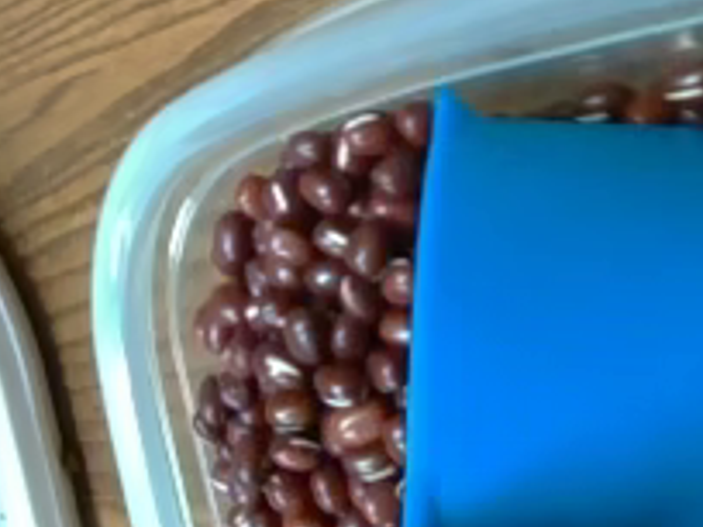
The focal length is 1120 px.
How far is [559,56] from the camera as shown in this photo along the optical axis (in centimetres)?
11.8

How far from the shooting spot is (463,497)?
0.324ft

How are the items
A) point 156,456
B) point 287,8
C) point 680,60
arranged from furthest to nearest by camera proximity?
point 287,8, point 156,456, point 680,60

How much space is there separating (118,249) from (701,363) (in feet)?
0.306

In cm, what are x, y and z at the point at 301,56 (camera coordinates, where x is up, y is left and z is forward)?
(2.5, 0.6, 13.3)

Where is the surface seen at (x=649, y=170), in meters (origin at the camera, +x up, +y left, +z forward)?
(0.010, -0.031, 0.113)

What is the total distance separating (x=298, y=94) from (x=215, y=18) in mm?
127

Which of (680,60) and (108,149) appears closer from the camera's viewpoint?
(680,60)

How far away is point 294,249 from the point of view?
0.159 meters

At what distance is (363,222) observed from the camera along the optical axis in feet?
0.503

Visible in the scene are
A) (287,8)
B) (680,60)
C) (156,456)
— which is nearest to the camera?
(680,60)

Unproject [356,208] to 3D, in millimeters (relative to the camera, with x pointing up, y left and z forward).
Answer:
(8, -1, 153)

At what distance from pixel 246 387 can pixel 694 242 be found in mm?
84

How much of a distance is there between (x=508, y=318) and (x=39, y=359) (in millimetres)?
253

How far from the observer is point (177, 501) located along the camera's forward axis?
179 mm

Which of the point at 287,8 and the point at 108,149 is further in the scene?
the point at 108,149

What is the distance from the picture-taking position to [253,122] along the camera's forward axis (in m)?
0.142

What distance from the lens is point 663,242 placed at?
0.353ft

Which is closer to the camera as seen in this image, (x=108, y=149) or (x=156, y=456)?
(x=156, y=456)

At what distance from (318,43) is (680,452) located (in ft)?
0.206

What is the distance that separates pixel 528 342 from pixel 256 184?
6.7 cm

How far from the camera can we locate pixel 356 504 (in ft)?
0.539

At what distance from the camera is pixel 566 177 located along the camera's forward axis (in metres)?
0.112
